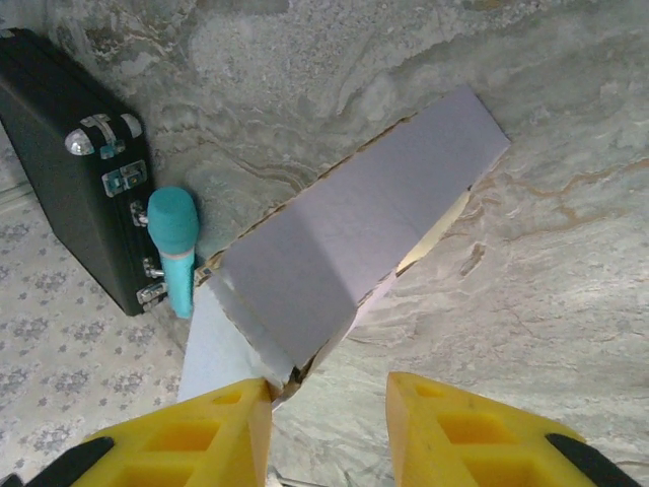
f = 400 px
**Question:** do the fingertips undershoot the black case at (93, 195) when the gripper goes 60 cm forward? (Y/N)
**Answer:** N.

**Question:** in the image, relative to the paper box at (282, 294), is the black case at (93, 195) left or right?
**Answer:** Left.

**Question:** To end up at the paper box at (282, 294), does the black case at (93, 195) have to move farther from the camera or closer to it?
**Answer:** Closer.

